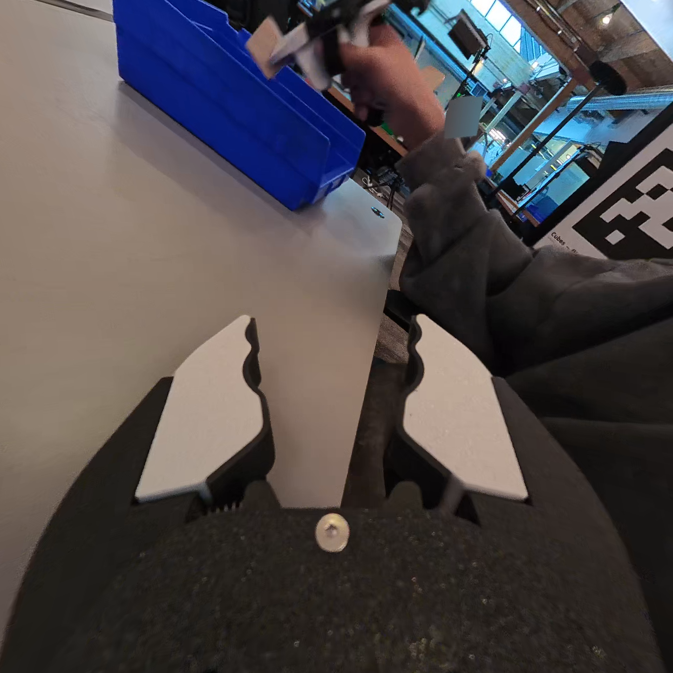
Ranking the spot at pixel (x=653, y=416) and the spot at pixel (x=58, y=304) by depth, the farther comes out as the spot at pixel (x=653, y=416).
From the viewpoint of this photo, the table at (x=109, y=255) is 20.4 cm away.
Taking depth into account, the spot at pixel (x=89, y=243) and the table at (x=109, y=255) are 1.4 cm apart.
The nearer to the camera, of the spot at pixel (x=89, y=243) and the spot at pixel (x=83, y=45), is the spot at pixel (x=89, y=243).
